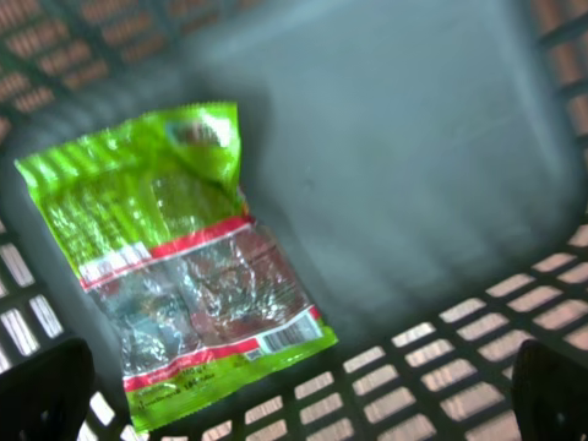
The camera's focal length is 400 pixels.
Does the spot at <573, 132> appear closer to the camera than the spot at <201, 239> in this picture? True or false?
false
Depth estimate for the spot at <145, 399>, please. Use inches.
~9.8 in
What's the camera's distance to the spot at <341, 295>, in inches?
~10.5 in
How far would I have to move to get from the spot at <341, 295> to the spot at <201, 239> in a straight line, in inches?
~3.9 in
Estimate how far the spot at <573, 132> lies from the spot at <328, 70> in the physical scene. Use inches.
~7.0 in
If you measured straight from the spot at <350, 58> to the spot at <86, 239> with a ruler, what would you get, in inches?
~7.9 in
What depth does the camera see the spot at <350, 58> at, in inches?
~10.2 in
